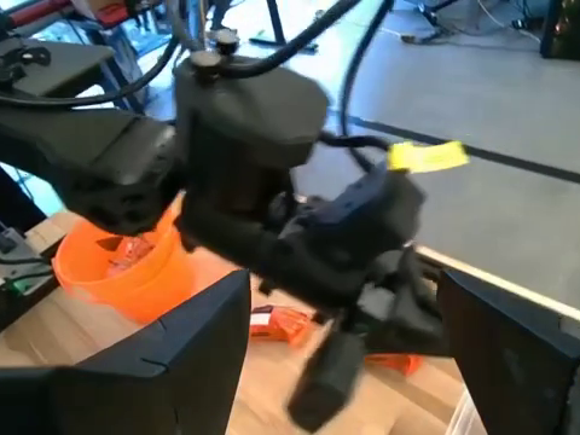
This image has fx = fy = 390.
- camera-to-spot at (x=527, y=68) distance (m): 2.3
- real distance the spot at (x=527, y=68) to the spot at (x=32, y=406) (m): 2.9
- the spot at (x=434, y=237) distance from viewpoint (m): 1.6
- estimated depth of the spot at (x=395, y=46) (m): 2.9
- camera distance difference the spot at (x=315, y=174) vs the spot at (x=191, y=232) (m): 1.8
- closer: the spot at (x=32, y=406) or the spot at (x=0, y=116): spot at (x=32, y=406)
